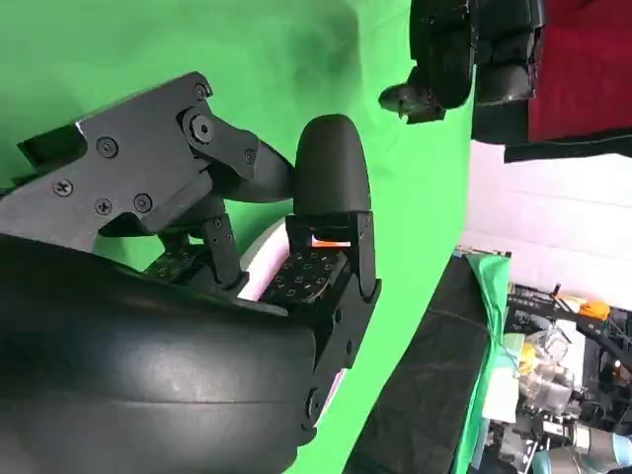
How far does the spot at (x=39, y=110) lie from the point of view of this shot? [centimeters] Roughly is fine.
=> 13 cm
